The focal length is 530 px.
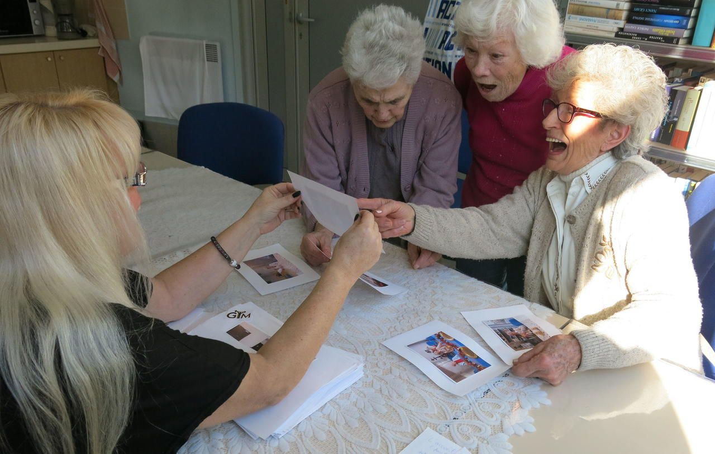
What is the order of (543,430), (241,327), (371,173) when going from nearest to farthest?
(543,430), (241,327), (371,173)

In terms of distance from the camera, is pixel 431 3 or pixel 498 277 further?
pixel 431 3

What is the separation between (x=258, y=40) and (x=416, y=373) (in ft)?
12.2

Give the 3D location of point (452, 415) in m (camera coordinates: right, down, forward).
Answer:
(0.19, 0.38, 1.07)

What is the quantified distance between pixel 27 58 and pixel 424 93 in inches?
149

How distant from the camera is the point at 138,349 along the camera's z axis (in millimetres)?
834

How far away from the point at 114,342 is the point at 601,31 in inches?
107

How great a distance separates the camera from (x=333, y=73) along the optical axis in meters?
1.99

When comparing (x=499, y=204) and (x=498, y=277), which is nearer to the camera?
(x=499, y=204)

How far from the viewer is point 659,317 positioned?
122 cm

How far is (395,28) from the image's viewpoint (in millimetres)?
1692

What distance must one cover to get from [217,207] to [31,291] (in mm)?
1280

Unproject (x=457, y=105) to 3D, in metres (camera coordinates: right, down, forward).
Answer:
(0.37, -0.45, 1.96)

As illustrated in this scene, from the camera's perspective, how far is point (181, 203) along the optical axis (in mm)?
2092

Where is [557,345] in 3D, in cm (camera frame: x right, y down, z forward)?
(45, 26, 118)

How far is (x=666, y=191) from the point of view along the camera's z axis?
133 centimetres

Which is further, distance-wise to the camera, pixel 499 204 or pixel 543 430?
pixel 499 204

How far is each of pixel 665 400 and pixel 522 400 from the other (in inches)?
12.1

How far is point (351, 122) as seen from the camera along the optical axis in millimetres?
1907

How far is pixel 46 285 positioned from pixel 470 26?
1.43 m

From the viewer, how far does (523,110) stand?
184cm

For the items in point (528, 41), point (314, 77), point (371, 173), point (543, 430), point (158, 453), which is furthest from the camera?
point (314, 77)

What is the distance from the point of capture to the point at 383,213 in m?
1.58
